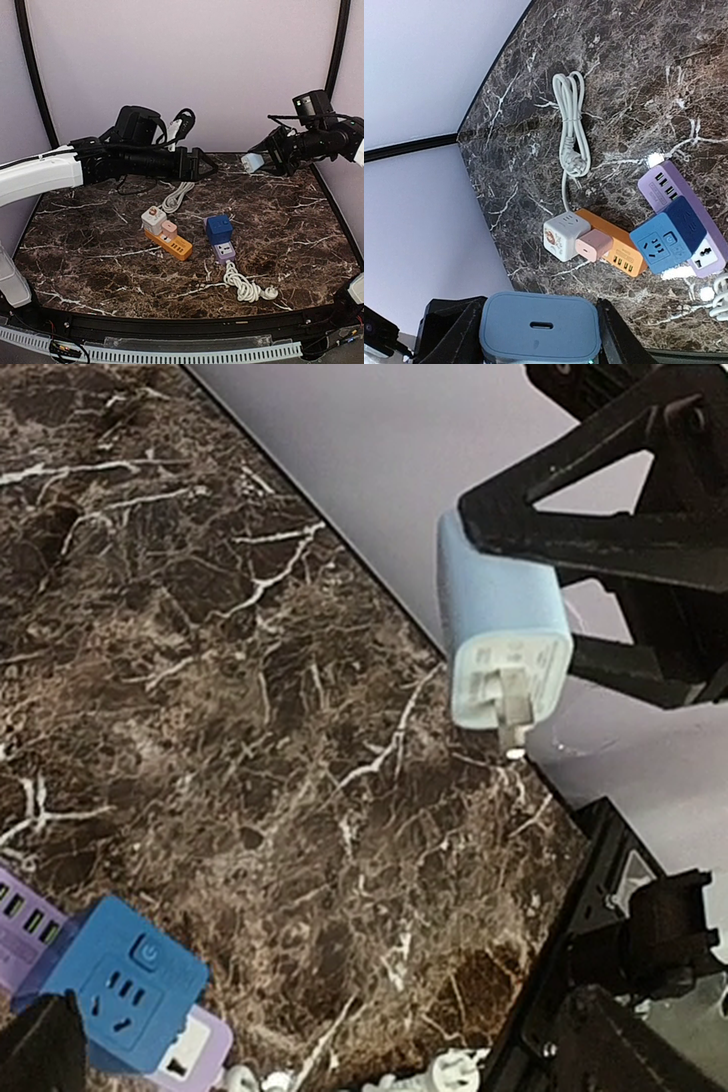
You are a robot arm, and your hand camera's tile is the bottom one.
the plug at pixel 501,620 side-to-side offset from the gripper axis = 38mm right
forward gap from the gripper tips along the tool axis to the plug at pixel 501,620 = 74mm
